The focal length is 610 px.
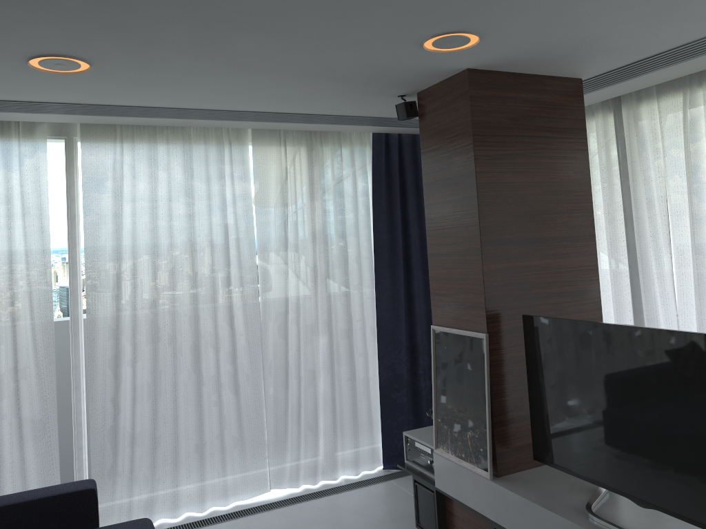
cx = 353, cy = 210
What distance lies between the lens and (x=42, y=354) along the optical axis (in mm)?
3711

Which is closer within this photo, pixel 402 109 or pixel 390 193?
pixel 402 109

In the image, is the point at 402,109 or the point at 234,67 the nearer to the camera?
the point at 234,67

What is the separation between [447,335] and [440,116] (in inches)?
47.3

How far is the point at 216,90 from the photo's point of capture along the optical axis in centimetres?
325

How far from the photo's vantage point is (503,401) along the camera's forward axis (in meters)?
3.04

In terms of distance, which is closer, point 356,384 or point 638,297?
point 638,297

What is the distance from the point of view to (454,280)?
129 inches

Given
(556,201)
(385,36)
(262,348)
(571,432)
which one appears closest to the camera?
(385,36)

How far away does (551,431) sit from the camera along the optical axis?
285cm

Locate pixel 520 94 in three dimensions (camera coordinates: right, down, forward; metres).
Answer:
(0.89, -0.62, 3.25)

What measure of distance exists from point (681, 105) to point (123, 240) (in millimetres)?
3584

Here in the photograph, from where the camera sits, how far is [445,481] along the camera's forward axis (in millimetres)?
3301

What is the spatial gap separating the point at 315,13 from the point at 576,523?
7.44 feet

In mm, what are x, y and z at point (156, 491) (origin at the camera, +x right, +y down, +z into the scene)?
(-1245, 1787, 3867)

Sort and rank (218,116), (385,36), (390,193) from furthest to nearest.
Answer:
1. (390,193)
2. (218,116)
3. (385,36)

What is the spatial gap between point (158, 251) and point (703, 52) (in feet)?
11.0

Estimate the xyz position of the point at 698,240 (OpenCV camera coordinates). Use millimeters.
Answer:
(2020, 175, 3566)

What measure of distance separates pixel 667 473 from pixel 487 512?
98 centimetres

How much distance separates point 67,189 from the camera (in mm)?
3921

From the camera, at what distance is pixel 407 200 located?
4.82 m

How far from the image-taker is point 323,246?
451 cm

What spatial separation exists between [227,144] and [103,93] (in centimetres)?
117
